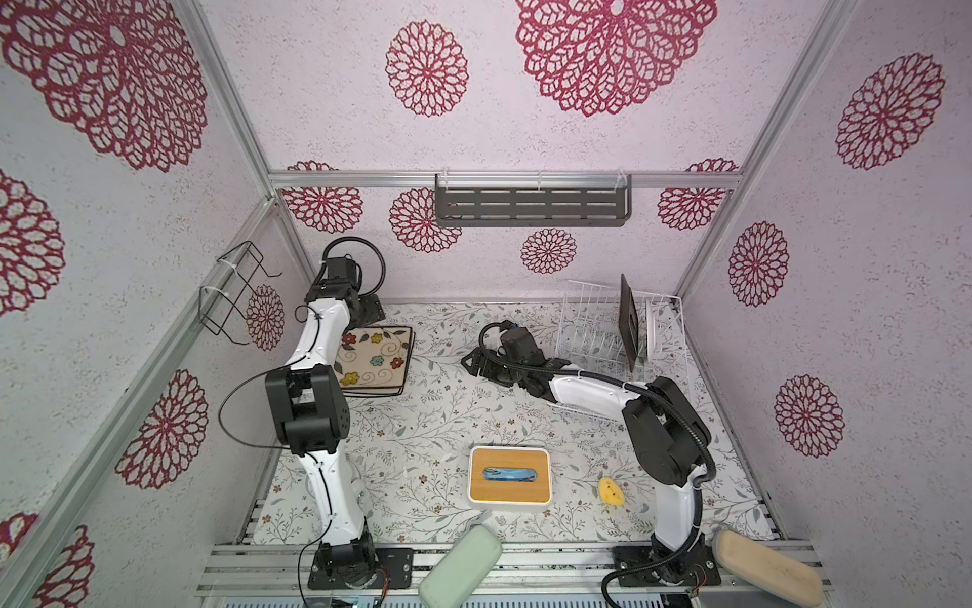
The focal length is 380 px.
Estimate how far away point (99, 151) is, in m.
0.54
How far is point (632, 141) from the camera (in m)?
0.90
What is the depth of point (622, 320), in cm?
92.9
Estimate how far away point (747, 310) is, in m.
0.98
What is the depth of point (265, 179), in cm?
91.7
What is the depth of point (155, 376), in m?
0.61
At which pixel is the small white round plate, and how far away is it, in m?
(651, 328), 0.985 m
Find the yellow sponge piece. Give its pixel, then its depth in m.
(609, 491), 0.833 m
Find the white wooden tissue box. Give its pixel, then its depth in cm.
(497, 476), 85.8 cm
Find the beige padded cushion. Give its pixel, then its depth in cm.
(744, 558), 74.8 cm
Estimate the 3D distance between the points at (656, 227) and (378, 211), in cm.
78.4
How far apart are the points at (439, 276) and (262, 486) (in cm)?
73.6
